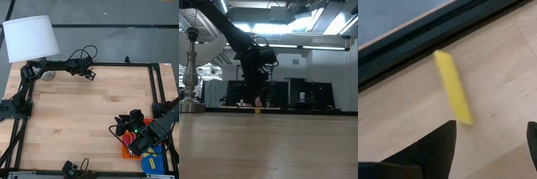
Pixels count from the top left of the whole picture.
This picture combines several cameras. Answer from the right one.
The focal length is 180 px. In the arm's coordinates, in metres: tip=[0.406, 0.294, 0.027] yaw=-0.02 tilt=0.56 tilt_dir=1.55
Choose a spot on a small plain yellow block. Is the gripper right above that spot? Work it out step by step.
Small plain yellow block: at (452, 87)
Going straight down, the gripper lands at: (487, 129)
Gap right in the image ≈ -0.028 m
Gap up in the image ≈ 0.033 m
Image right, in the arm's axes = (cos(yaw), sin(yaw)) = (cos(-0.02), sin(-0.02)) = (1.000, -0.020)
Image up, in the arm's axes = (-sin(yaw), cos(yaw)) = (0.020, 1.000)
Move = gap right × image right + gap up × image up = -0.028 × (1.000, -0.020) + 0.033 × (0.020, 1.000) = (-0.027, 0.034) m
New position = tip + move = (0.406, 0.294) + (-0.027, 0.034) = (0.379, 0.328) m
Distance to move = √((-0.027)² + 0.034²) = 0.043 m
Lined up (within 0.02 m)? 0.043 ≥ 0.02, so no
